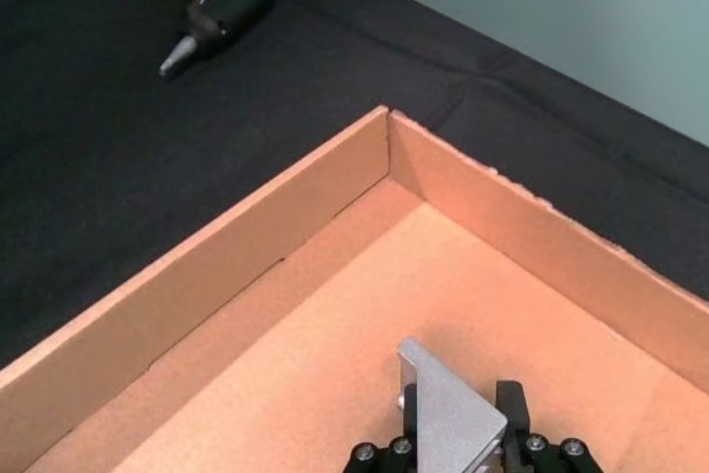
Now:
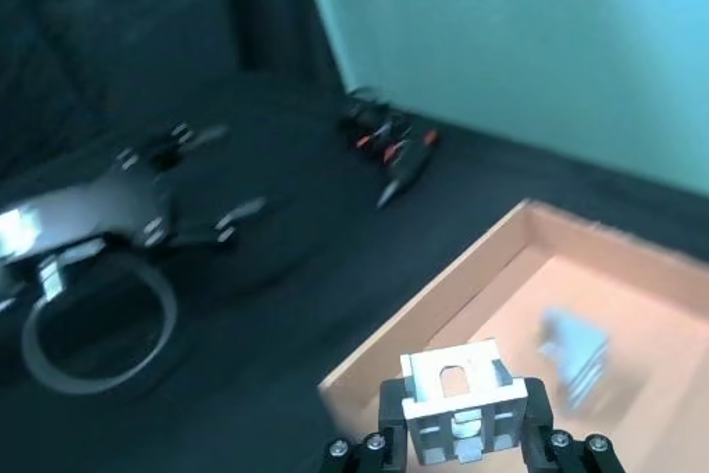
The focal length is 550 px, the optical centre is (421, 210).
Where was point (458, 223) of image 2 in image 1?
[285, 121]
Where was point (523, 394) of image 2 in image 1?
moved
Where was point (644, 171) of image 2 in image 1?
[573, 70]
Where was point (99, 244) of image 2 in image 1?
out of view
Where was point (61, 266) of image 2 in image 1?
out of view
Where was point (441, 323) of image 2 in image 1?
[203, 314]
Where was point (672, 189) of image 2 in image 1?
[623, 111]
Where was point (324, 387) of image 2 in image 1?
out of view
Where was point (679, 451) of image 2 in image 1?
out of view
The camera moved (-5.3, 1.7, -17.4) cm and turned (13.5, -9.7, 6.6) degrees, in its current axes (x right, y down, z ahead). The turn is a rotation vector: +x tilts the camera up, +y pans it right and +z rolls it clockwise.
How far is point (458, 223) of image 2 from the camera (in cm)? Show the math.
Same point in image 1: (285, 121)
Lens distortion: small
Without the rotation = (285, 121) rotated by (-13.5, 9.7, -6.6) degrees = (380, 262)
Disparity in x = 380 - 458 = -78 px
Pixels from centre = 380 - 421 = -41 px
Depth = (focal length * move right - pixels from centre * move ahead) / disparity = (550 * (-5.3) - (-41) * (-17.4)) / (-78) = (-2915 - 713.4) / (-78) = -3628.4 / (-78) = 46.5 cm
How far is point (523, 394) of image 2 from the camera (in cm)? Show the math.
Same point in image 1: it moved, so can't triangulate
Depth ~ 14.3 cm
